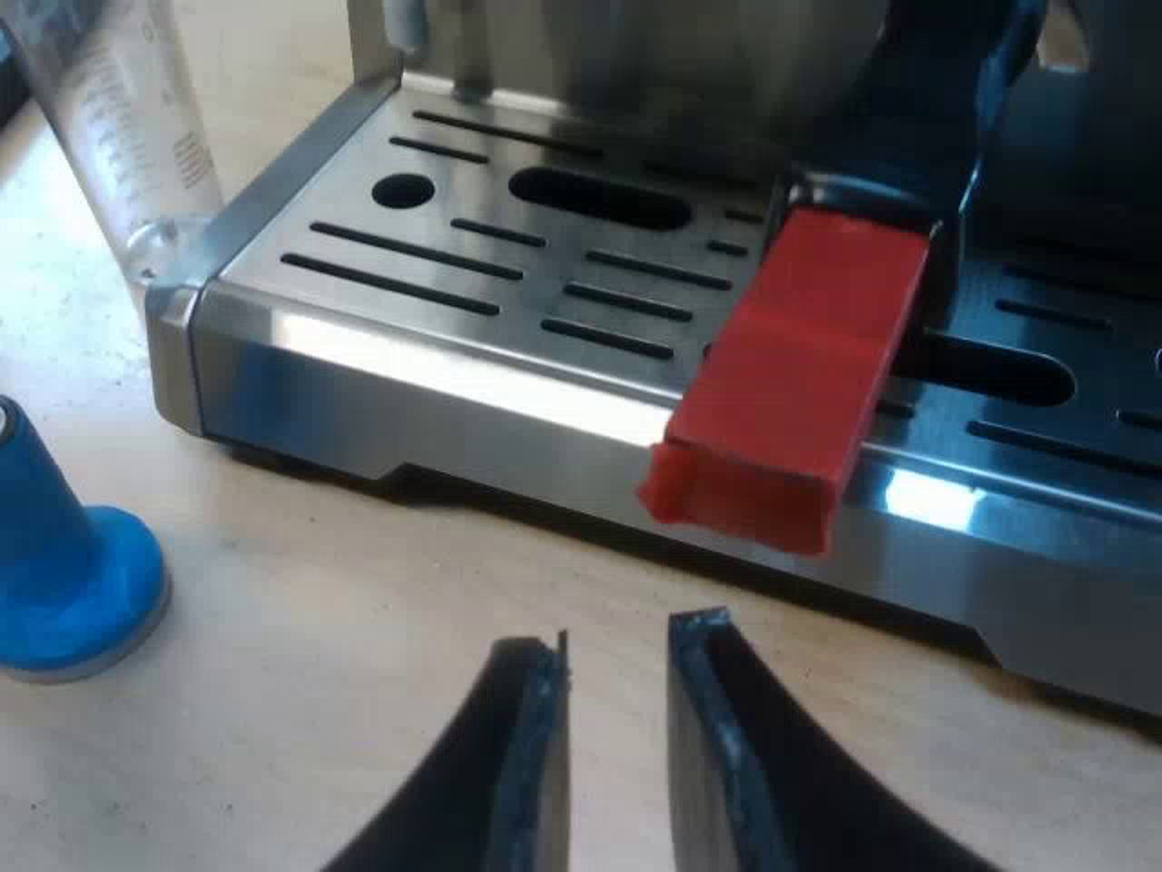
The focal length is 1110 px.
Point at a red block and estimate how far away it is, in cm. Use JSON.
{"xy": [790, 391], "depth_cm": 13.1}
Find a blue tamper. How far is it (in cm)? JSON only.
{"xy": [64, 564], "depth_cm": 27.7}
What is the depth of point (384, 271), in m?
0.308
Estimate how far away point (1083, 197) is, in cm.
31.6
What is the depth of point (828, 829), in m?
0.074
